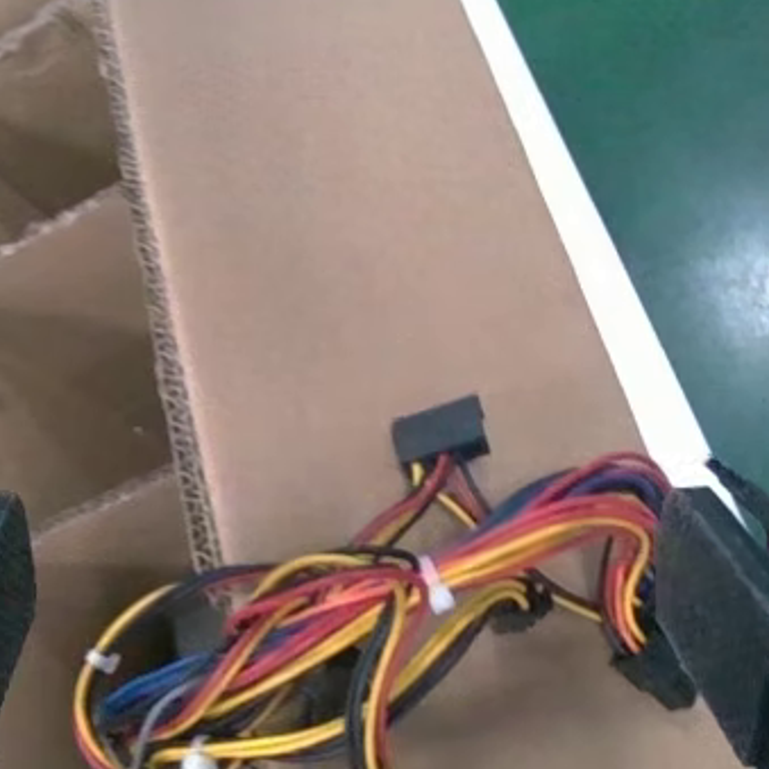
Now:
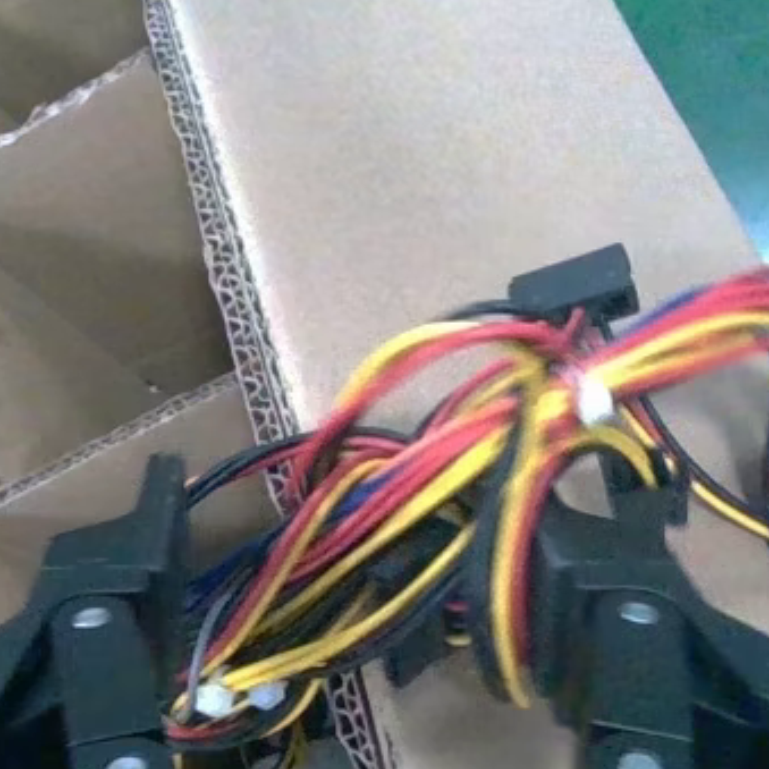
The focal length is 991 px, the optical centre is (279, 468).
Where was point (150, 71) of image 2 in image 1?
[123, 203]
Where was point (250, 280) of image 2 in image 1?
[186, 398]
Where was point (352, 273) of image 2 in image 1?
[267, 393]
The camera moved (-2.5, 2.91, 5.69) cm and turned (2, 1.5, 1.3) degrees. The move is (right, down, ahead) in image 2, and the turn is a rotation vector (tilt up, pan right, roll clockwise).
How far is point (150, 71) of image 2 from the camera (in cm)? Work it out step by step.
In image 1: (123, 203)
Lens distortion: small
With the camera's turn undone = (123, 203) rotated by (-2, -1.5, -1.3) degrees = (92, 242)
Parallax in y = 242 - 71 = 171 px
Pixels from centre = 242 - 468 = -226 px
Depth = (focal length * move down - pixels from centre * move ahead) / parallax = (991 * 2.91 - (-226) * 5.69) / 171 = (2883.81 - (-1285.94)) / 171 = 4169.75 / 171 = 24.4 cm
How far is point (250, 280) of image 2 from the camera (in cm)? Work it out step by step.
In image 1: (186, 398)
Lens distortion: small
With the camera's turn undone = (186, 398) rotated by (-2, -1.5, -1.3) degrees = (159, 435)
Parallax in y = 435 - 280 = 155 px
Pixels from centre = 435 - 468 = -33 px
Depth = (focal length * move down - pixels from centre * move ahead) / parallax = (991 * 2.91 - (-33) * 5.69) / 155 = (2883.81 - (-187.77)) / 155 = 3071.58 / 155 = 19.8 cm
